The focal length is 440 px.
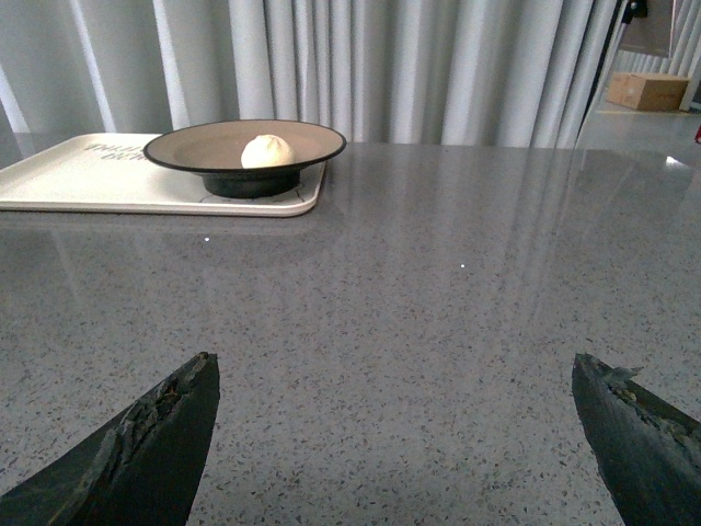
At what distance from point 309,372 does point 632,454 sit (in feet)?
0.64

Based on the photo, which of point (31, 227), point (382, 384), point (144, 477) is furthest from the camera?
point (31, 227)

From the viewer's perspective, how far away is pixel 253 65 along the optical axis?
0.65m

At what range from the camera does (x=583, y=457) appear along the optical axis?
0.21 m

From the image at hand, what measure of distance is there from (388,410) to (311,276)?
0.476 ft

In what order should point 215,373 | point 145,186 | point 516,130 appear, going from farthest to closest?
1. point 516,130
2. point 145,186
3. point 215,373

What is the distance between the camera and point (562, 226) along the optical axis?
17.49 inches

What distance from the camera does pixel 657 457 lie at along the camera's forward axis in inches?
2.95

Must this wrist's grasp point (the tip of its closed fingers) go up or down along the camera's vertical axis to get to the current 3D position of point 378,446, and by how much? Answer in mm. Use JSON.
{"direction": "down", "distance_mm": 65}

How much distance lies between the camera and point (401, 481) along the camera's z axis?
7.78 inches

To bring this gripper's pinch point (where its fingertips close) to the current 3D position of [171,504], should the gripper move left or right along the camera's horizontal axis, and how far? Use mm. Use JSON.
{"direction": "left", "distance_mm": 41}

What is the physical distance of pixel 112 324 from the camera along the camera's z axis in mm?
293

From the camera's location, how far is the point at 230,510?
0.18 metres

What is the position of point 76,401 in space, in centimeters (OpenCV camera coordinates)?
(-14.9, 7.2, 23.4)

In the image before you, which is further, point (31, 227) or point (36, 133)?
point (36, 133)

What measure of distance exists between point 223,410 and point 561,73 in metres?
0.68

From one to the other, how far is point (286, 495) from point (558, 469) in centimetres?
12.7

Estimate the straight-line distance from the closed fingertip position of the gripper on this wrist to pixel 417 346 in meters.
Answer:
0.18

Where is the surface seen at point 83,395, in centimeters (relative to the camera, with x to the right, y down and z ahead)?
(-14.7, 7.0, 23.8)

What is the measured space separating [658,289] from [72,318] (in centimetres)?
43.9

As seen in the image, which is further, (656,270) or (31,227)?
(31,227)

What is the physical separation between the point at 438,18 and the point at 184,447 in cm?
71.1

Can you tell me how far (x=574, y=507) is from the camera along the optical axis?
7.41 inches

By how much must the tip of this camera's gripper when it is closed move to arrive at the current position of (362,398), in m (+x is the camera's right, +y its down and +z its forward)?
(-0.002, 0.049, 0.140)

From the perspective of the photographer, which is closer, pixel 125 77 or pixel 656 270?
pixel 656 270

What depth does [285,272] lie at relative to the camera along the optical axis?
0.35 metres

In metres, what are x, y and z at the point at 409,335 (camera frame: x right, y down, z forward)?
(0.038, 0.044, 0.287)
